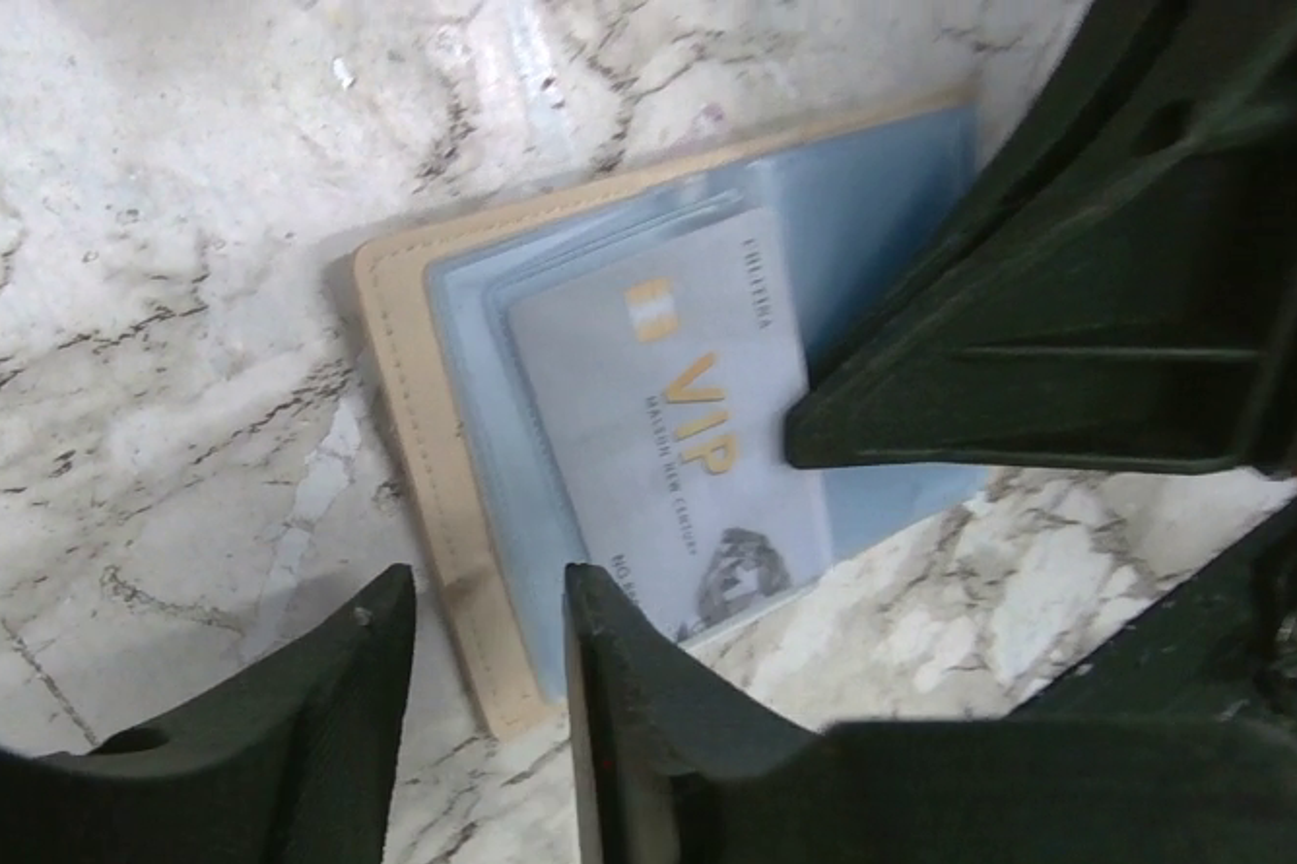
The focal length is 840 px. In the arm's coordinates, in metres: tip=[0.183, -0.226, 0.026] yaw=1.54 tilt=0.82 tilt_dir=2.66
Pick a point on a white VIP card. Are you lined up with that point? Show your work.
White VIP card: at (657, 340)
Spot straight below the gripper: (450, 555)
Gap right in the picture ≈ 0.037 m
Gap up in the picture ≈ 0.042 m
Picture right, in the arm's axes = (cos(yaw), sin(yaw)) = (cos(1.54), sin(1.54)) = (0.031, 1.000)
Picture up, in the arm's axes = (-sin(yaw), cos(yaw)) = (-1.000, 0.031)
Move = gap right × picture right + gap up × picture up = 0.037 × (0.031, 1.000) + 0.042 × (-1.000, 0.031) = (-0.041, 0.038) m
New position = tip + move = (0.183, -0.226) + (-0.041, 0.038) = (0.142, -0.188) m
Length of the move = √((-0.041)² + 0.038²) = 0.056 m
Lined up (within 0.02 m)? 0.056 ≥ 0.02, so no
